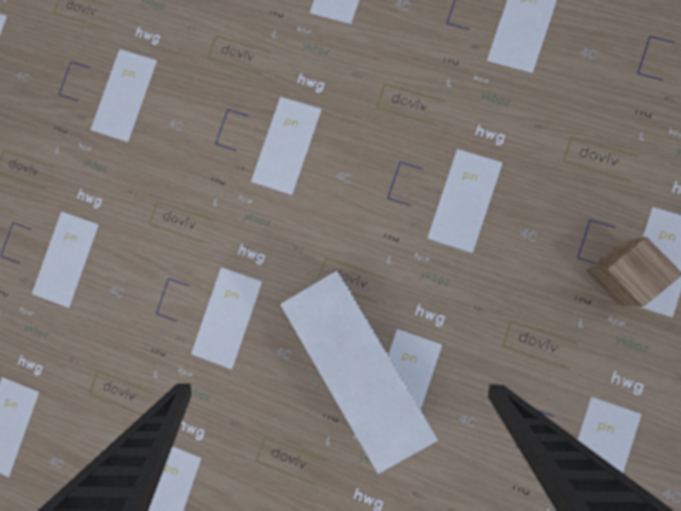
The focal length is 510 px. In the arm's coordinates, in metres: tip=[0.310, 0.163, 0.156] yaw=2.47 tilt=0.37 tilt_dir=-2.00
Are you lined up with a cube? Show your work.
Cube: at (634, 271)
Going straight down, the gripper lands at: (346, 333)
Offset right in the image ≈ 0.203 m
Offset up in the image ≈ 0.042 m
Image right, in the arm's axes = (cos(yaw), sin(yaw)) = (cos(2.47), sin(2.47)) = (-0.783, 0.622)
Image up, in the arm's axes = (-sin(yaw), cos(yaw)) = (-0.622, -0.783)
Move = offset right × image right + offset up × image up = 0.203 × (-0.783, 0.622) + 0.042 × (-0.622, -0.783) = (-0.185, 0.093) m
New position = tip + move = (0.310, 0.163) + (-0.185, 0.093) = (0.125, 0.256) m
Length of the move = √((-0.185)² + 0.093²) = 0.207 m
Lined up (within 0.02 m)? 0.207 ≥ 0.02, so no
